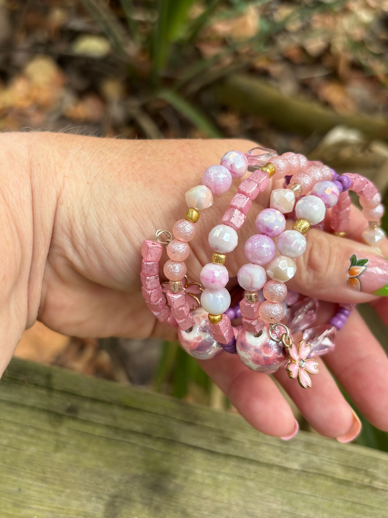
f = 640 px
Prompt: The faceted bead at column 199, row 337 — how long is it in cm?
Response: 1.5 centimeters

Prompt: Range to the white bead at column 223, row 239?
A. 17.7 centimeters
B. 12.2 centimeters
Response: A.

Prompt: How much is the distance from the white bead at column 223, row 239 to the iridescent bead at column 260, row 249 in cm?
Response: 1.1 centimeters

